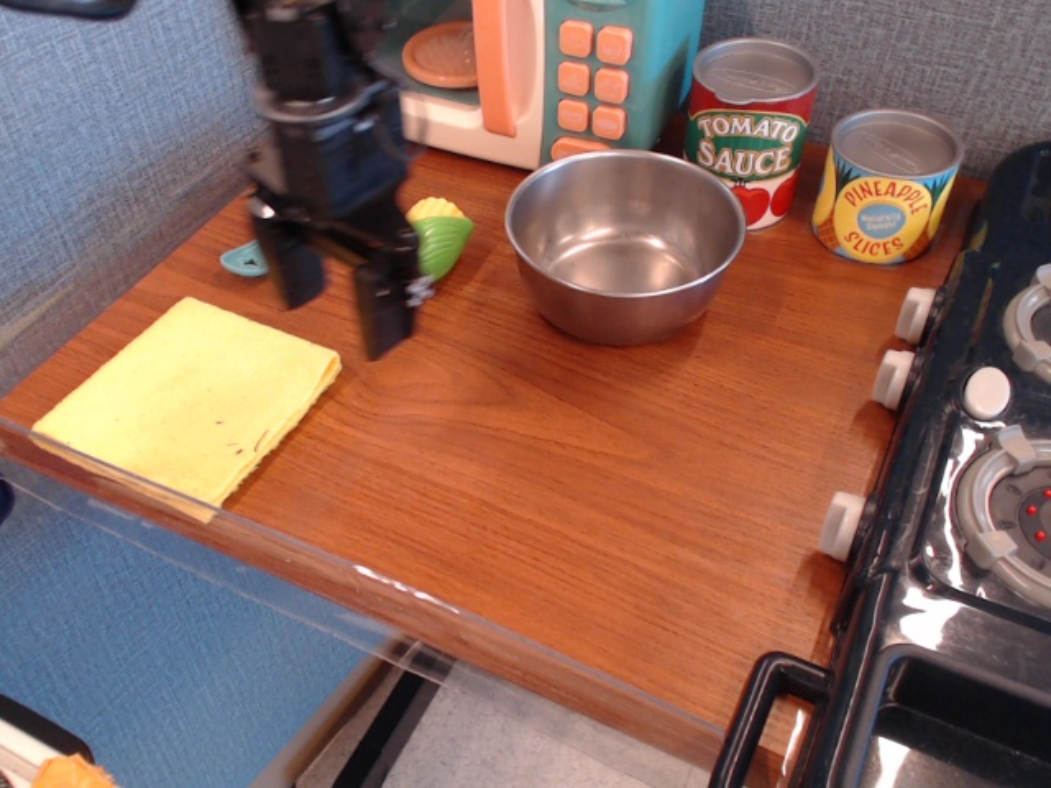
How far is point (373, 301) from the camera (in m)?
0.406
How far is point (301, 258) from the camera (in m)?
0.454
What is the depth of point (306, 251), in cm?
45.5
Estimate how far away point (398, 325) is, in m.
0.438
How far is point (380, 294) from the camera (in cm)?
40.4
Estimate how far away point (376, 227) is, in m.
0.393
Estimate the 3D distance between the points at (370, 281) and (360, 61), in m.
0.084
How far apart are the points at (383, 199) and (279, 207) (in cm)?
5.6
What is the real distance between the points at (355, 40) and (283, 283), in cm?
12.8
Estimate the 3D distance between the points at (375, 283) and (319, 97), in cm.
7.4
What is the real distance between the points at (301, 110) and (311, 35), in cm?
2.9
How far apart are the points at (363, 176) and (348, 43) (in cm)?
5.9
